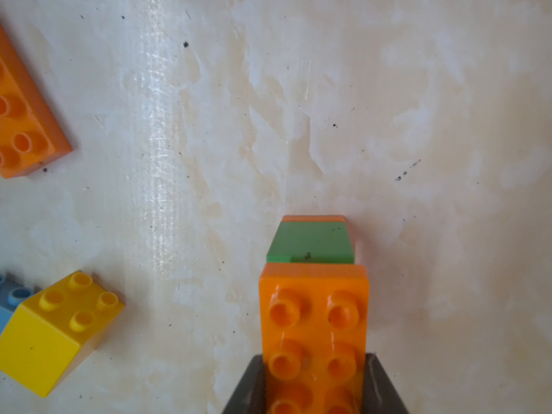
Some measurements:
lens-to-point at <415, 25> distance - 4.8 inches.
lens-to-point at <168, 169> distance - 6.0 inches.
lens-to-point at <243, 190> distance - 5.9 inches.
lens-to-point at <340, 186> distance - 5.6 inches.
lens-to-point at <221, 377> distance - 7.0 inches.
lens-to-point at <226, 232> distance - 6.1 inches.
